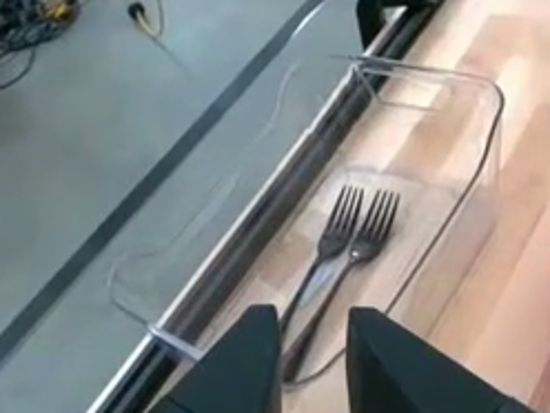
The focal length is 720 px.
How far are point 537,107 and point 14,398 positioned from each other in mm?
1447

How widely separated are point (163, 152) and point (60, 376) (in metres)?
0.74

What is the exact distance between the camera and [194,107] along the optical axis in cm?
222.5

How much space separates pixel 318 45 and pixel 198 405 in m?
2.25

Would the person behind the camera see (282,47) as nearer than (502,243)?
No

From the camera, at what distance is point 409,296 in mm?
507

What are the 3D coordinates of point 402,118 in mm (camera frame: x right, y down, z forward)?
(110, -77, 634)

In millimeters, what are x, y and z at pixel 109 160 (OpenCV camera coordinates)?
(-505, -138, 2173)

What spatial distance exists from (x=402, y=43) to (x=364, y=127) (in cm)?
10.9

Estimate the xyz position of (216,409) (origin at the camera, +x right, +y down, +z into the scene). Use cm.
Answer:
(-0.6, 2.0, 7.1)

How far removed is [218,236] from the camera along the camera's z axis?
2.192 feet

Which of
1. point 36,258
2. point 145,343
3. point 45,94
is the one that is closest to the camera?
point 145,343

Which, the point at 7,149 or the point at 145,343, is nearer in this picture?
the point at 145,343

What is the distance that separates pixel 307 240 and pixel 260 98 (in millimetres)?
1640

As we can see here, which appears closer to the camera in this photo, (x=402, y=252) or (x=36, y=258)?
(x=402, y=252)

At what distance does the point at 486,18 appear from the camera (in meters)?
0.69

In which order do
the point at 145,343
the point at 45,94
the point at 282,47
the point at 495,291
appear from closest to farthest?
the point at 495,291, the point at 145,343, the point at 282,47, the point at 45,94

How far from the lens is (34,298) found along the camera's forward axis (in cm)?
185.8

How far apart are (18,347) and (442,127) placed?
1449mm

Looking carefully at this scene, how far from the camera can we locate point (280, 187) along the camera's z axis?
1.952 feet

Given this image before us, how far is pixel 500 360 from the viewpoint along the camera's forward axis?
0.46 m

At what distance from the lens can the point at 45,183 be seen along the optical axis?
2186 mm

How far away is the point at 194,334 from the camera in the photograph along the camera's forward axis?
53.2 cm
